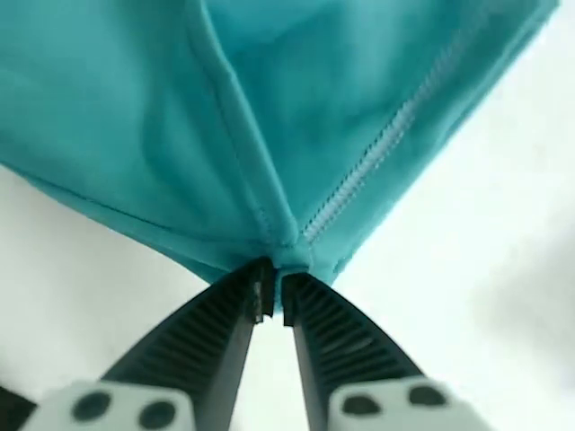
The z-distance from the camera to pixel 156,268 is 19.8 centimetres.
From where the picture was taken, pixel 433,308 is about 20.1 centimetres away.
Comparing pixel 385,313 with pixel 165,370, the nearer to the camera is pixel 165,370.
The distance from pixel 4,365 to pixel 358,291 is 21.4 centimetres.
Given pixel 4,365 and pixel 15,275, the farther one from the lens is pixel 4,365.
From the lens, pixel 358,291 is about 19.8 centimetres away.
